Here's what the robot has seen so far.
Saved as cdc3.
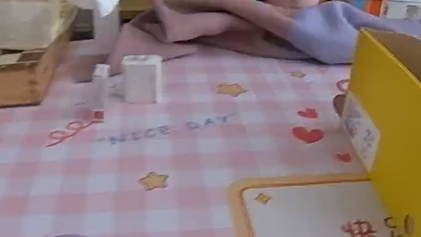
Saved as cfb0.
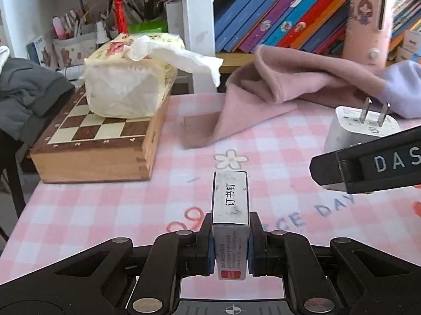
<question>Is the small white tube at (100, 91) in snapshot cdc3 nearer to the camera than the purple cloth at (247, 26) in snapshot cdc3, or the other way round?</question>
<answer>The small white tube</answer>
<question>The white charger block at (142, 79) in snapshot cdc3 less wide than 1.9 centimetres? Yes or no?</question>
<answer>No</answer>
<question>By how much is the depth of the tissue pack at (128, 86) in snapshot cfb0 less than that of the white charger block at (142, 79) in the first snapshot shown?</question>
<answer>19.8 centimetres</answer>
